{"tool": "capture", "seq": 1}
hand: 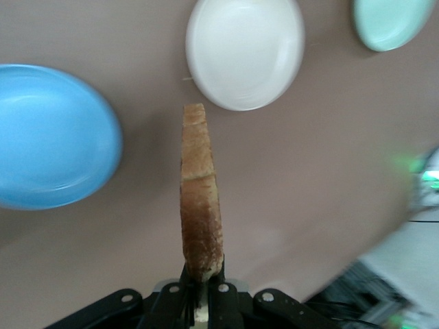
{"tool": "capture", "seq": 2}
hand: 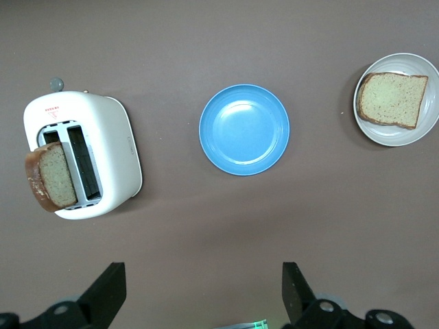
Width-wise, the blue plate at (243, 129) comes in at 20.0 cm.
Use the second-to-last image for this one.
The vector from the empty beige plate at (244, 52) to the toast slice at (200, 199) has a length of 39.0 cm.
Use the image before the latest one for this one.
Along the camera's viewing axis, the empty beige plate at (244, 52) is 44.1 cm out.
